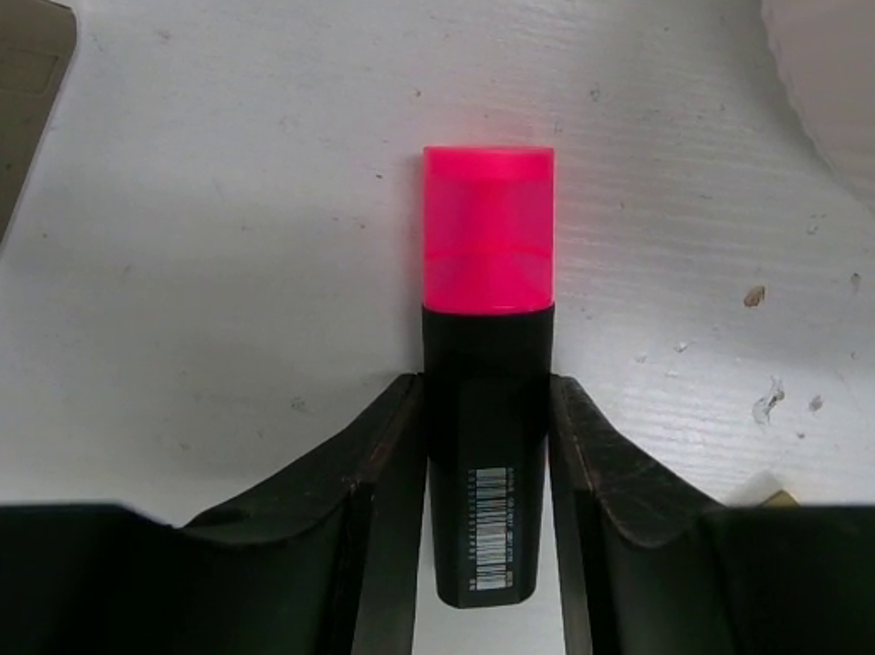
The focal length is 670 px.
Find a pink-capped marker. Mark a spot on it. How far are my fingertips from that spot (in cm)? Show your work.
Where the fingertips would meet: pixel (491, 388), depth ≈ 14.9 cm
Pink-capped marker: pixel (487, 315), depth ≈ 13.0 cm
Forward = object depth - fingertip depth = 13.0 - 14.9 = -1.9 cm
Right of the fingertips ≈ 0.0 cm
Down from the fingertips ≈ -1.6 cm
Total distance = √(forward² + right² + down²) = √((-1.9)² + 0.0² + (-1.6)²) = 2.5 cm
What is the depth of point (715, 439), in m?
0.161
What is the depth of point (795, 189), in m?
0.147
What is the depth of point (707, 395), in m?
0.158
